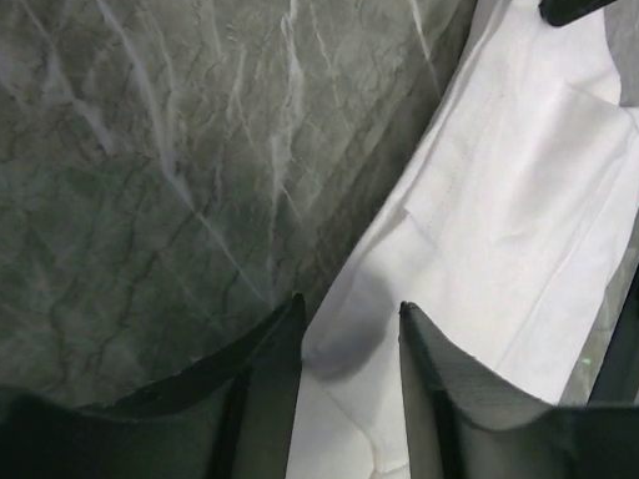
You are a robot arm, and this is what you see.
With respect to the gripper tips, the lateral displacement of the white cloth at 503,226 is 6 cm to the right.
